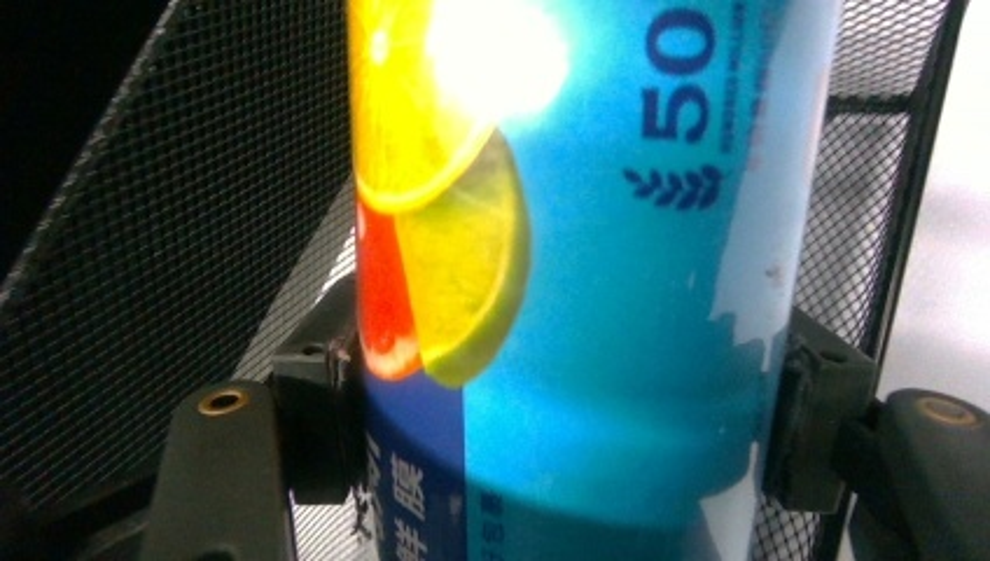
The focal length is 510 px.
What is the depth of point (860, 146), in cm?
18.3
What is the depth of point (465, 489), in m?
0.060
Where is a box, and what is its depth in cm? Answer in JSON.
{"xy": [605, 291], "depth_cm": 5.1}
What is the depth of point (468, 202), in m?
0.051
